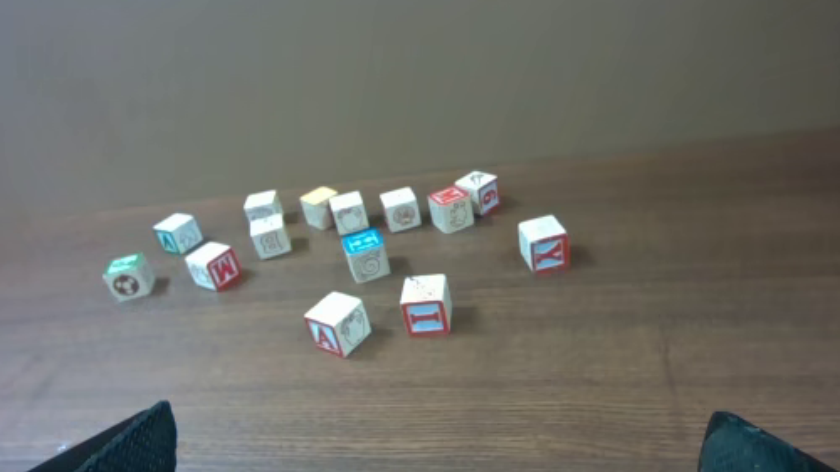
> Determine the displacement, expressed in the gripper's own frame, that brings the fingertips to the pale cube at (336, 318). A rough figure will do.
Left 0.07 m, down 0.13 m, forward 0.24 m
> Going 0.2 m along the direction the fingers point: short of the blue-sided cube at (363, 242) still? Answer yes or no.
Yes
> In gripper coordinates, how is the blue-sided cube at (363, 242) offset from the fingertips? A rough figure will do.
Left 0.06 m, down 0.11 m, forward 0.33 m
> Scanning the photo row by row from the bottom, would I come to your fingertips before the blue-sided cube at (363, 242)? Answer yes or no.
Yes
